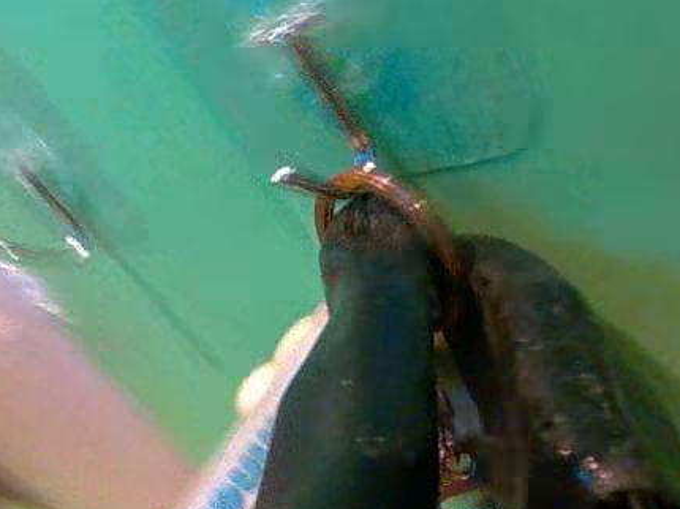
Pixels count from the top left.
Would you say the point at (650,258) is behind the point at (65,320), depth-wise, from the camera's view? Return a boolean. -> False
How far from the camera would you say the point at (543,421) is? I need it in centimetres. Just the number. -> 6.0
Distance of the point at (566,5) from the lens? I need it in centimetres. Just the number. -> 7.2
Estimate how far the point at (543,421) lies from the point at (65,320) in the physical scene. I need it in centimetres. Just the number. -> 23.2
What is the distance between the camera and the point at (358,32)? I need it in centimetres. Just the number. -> 9.0
